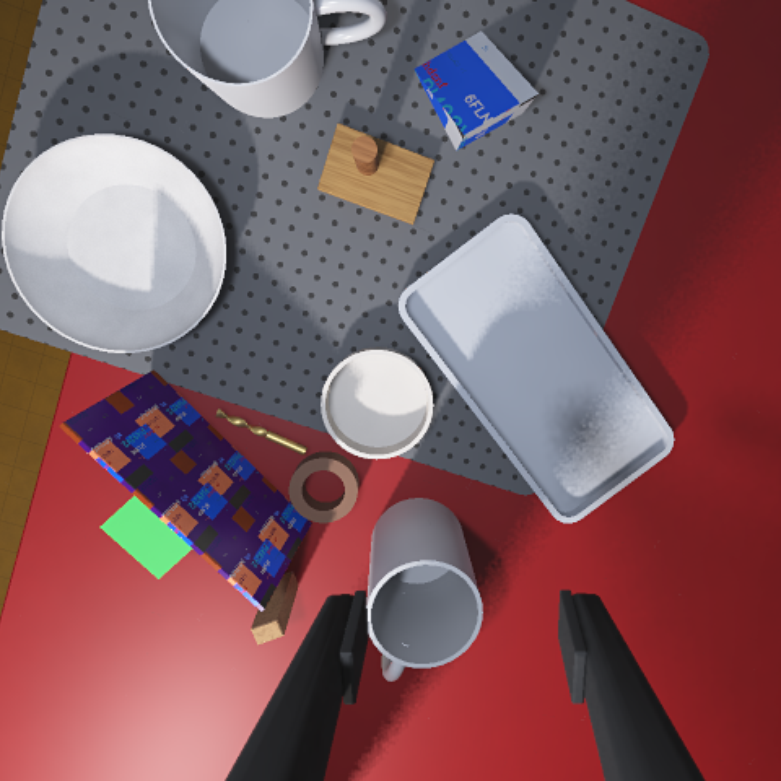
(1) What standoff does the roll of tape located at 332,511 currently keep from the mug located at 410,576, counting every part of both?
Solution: About 1.0 inches.
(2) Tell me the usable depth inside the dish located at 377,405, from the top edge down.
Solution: About 0.8 inches.
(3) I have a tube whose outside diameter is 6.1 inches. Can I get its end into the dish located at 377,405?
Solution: No.
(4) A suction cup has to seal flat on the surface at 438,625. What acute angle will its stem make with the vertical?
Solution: About 90°.
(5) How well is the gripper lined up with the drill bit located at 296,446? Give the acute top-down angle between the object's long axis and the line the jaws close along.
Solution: About 27°.
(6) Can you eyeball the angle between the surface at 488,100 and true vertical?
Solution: About 49°.
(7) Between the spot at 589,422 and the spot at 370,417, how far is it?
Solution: About 6.8 inches.
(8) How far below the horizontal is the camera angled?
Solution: About 80°.
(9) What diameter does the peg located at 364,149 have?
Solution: About 0.6 inches.
